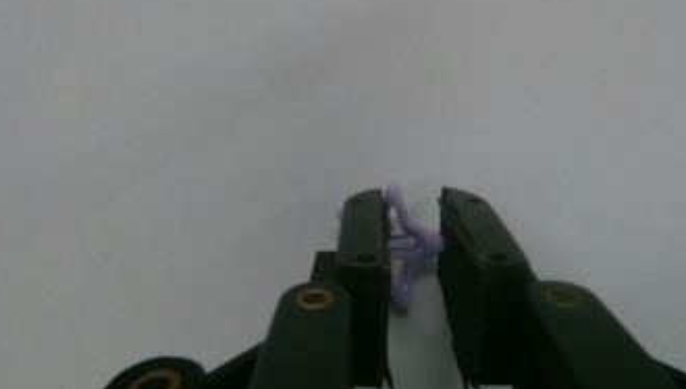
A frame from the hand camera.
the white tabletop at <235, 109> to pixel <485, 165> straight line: 0.077 m
